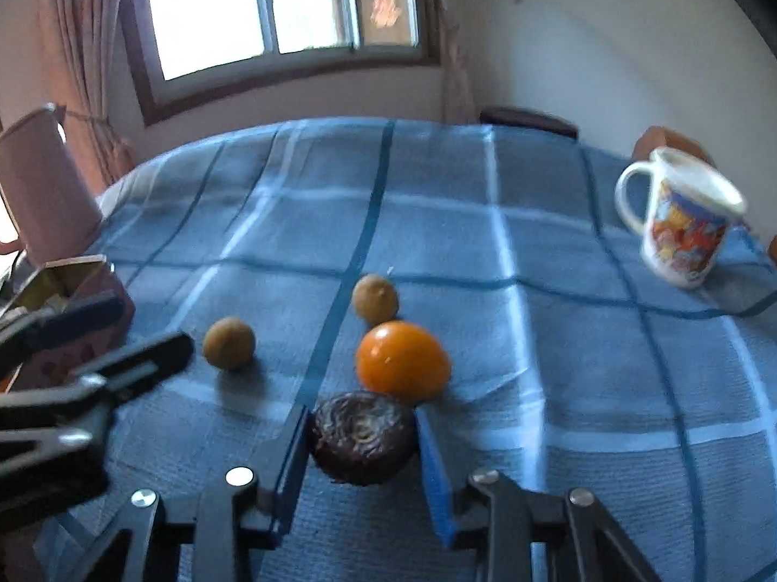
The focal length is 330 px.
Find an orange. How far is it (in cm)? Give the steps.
Pixel: (401, 360)
Edge pixels: (359, 345), (449, 377)
Apparent size = √((449 − 359)² + (377 − 345)²) = 96 px
Physical size ≈ 4.1 cm
Depth = focal length × physical size / apparent size = 330 × 4.1 / 96 = 14.1 cm
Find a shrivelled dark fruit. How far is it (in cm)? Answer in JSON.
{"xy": [362, 436], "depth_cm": 10.4}
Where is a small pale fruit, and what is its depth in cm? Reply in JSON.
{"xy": [229, 341], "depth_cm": 15.7}
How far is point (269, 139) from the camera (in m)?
0.326
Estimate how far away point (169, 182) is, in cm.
34.3
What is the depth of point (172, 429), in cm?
14.2
